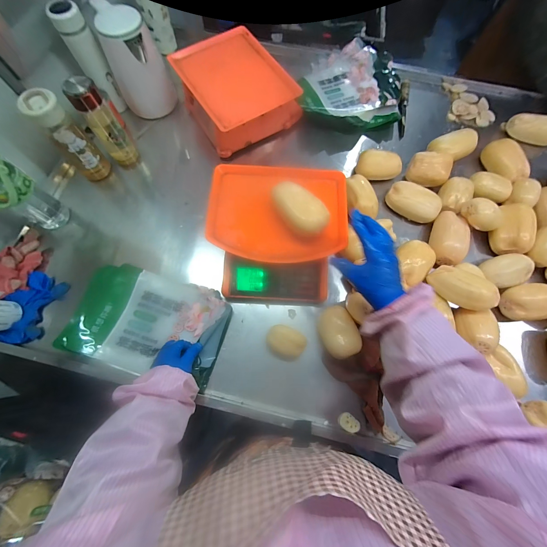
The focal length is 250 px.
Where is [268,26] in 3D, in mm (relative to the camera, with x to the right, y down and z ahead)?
(-18, -825, 839)

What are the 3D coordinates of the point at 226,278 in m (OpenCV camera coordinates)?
(-0.103, 0.010, 0.548)

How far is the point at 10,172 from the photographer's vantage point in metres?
0.481

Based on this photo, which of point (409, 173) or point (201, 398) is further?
point (409, 173)

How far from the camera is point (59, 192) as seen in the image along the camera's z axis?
663 mm

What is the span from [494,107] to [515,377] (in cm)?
76.1

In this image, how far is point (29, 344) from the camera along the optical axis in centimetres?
55.4

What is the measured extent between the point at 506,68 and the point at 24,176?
1.301 metres

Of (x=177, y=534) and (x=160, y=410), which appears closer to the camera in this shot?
(x=177, y=534)

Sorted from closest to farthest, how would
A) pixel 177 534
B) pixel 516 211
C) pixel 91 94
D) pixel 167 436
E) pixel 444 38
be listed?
pixel 177 534, pixel 167 436, pixel 91 94, pixel 516 211, pixel 444 38

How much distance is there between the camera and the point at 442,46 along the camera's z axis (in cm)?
174.6

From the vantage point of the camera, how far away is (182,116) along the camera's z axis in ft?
2.694

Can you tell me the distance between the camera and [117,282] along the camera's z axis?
1.940 feet

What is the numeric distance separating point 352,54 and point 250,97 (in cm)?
41.2

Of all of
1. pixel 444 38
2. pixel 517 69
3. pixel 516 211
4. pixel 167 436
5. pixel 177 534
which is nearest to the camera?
pixel 177 534

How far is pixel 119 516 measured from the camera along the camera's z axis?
0.902ft

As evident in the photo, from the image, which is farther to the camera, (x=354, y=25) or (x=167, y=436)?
(x=354, y=25)

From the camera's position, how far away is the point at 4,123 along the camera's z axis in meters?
0.553

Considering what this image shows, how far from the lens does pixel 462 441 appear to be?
27.9 cm

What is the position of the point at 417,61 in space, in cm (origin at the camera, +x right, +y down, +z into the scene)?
(102.1, -150.0, 177.8)

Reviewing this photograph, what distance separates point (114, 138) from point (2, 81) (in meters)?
0.213

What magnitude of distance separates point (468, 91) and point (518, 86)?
14.9cm

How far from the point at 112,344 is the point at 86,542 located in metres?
0.357
